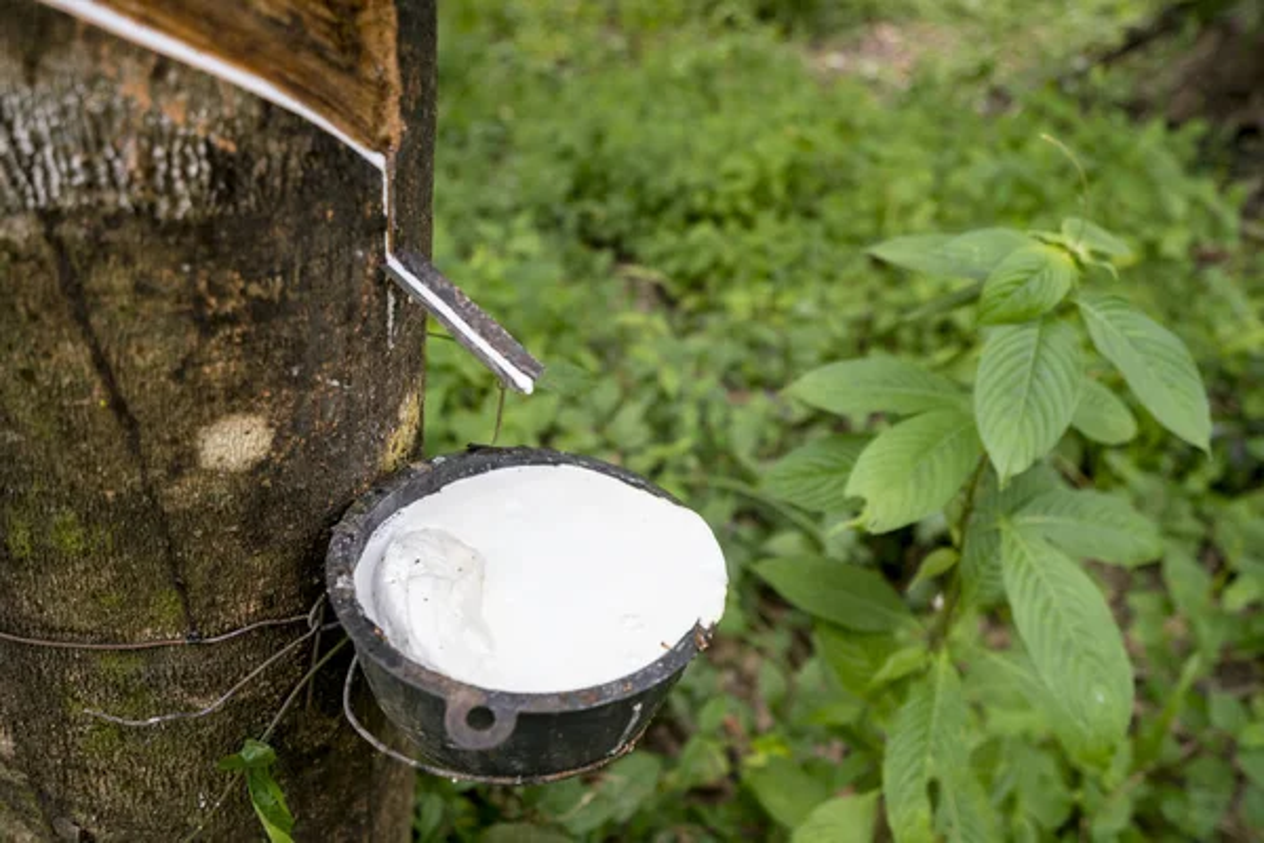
Between the green stem at column 955, row 576 and the white latex sap at column 542, row 580, the greater distance from the camera belongs to the green stem.
The real-world width of the green leaf at column 1069, row 637 is close to 42 mm.
A ruler laid along the white latex sap at column 542, row 580 would read about 140 mm.
